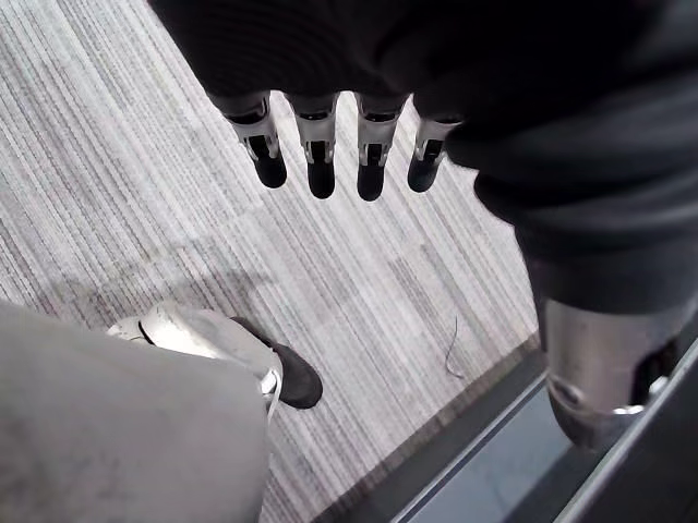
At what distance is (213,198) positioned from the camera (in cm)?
54.4

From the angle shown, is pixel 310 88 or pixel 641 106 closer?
pixel 641 106

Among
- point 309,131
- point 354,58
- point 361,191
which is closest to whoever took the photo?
point 354,58

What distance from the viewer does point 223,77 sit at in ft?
0.278

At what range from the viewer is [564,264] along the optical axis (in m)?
0.068

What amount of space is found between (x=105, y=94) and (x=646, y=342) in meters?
0.708

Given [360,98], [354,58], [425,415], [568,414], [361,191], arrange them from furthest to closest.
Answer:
1. [425,415]
2. [361,191]
3. [360,98]
4. [568,414]
5. [354,58]

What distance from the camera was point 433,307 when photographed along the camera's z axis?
63.0cm

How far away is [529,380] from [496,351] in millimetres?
76

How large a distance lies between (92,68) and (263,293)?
0.446 metres

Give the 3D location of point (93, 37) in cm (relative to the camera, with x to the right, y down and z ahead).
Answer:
(-42.8, -37.7, 53.1)

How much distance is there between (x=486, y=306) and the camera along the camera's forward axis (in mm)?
666

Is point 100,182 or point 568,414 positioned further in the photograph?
point 100,182

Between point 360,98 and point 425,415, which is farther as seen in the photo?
point 425,415

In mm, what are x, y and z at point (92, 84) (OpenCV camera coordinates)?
(-418, -293, 520)

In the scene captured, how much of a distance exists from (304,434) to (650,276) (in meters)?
0.548

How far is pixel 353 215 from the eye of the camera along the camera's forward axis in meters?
0.614

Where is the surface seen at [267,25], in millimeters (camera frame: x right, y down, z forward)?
(-18, -48, 65)

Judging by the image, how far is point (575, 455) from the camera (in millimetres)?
543

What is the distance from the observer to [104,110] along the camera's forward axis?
518 millimetres

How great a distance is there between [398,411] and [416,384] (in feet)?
0.183

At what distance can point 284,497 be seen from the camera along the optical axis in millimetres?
501

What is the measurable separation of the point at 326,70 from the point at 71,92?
65.5 centimetres
